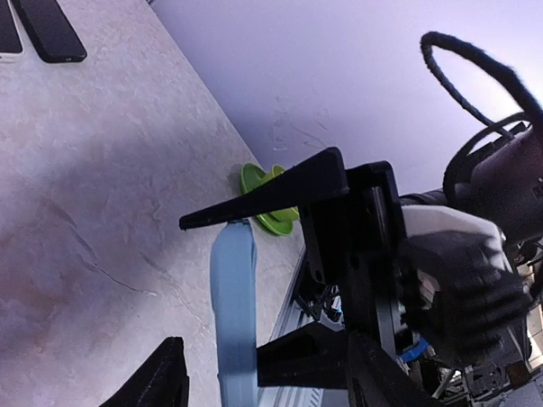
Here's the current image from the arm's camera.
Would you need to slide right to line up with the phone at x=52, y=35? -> No.
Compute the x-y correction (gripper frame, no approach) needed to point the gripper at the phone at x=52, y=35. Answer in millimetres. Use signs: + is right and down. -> (-256, -130)
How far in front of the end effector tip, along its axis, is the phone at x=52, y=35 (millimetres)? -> 288
